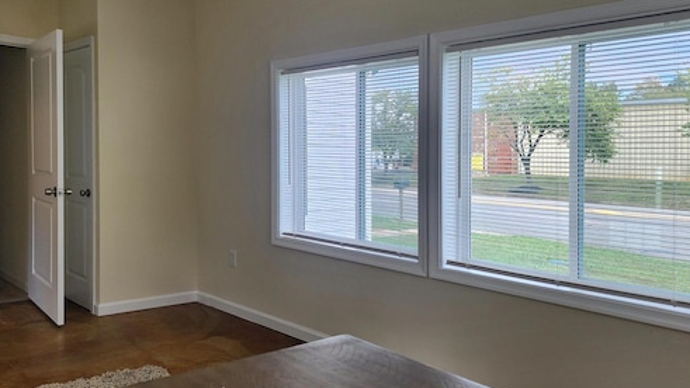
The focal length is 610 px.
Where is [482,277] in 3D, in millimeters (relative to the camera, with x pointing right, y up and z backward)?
(652, -397, -2944)

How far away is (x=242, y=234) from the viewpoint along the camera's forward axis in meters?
4.51

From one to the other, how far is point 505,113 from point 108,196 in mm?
2982

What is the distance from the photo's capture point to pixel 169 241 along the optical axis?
483cm

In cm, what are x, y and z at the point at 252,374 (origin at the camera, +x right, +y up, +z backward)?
(-18, -34, -116)

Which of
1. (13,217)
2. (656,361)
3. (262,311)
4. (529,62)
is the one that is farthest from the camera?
(13,217)

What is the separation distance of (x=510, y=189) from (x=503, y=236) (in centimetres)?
23

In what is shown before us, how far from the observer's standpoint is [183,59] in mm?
4826

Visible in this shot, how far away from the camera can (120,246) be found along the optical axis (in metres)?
4.55

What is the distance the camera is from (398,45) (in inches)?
130

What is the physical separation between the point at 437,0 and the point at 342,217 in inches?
56.2

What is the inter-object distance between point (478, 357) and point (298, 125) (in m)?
1.94

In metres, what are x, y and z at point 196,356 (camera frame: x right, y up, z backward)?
(-0.88, -0.96, -3.60)

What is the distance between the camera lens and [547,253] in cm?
280

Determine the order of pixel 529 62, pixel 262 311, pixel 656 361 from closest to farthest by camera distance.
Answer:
pixel 656 361
pixel 529 62
pixel 262 311

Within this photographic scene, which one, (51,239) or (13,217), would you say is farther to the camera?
(13,217)

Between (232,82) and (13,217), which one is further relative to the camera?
(13,217)

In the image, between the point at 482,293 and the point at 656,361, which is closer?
the point at 656,361

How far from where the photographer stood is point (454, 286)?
308 cm

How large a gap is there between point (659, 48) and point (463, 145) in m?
0.98

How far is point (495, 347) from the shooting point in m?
2.89

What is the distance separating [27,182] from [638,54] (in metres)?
4.59

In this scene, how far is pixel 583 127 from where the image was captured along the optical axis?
8.63 ft
